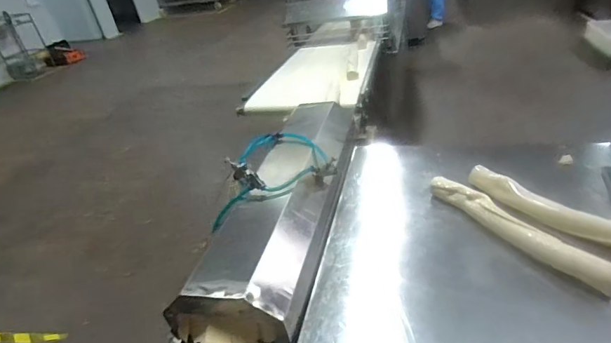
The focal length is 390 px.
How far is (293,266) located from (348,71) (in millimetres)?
1059

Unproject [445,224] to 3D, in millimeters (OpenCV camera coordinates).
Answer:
(289, 109, 789)

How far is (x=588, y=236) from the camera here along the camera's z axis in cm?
68.7

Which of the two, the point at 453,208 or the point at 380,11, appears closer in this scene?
the point at 453,208

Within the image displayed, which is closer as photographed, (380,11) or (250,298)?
(250,298)

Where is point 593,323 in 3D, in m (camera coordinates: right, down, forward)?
(0.432, 0.228, 0.556)

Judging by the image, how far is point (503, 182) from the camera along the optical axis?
79.2 cm

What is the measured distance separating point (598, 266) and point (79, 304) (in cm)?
247.5

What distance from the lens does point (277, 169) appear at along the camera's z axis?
34.01 inches

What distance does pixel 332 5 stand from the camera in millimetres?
2176

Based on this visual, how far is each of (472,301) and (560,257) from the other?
0.541ft

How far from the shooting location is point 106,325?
2.28m

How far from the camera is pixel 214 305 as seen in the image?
59.5 centimetres

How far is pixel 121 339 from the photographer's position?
2.27 metres

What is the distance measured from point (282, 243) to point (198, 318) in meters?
0.17

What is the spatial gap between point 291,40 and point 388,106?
2.261ft

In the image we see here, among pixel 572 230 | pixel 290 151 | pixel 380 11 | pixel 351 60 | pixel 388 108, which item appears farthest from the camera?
pixel 388 108

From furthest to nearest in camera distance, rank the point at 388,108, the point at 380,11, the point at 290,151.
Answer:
1. the point at 388,108
2. the point at 380,11
3. the point at 290,151

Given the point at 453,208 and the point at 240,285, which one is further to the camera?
the point at 453,208

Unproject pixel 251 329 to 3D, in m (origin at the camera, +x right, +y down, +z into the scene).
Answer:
(-0.082, 0.243, 0.608)

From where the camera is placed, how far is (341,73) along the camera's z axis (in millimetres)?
1553

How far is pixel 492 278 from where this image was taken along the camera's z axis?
0.65 m

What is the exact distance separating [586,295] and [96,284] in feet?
8.07
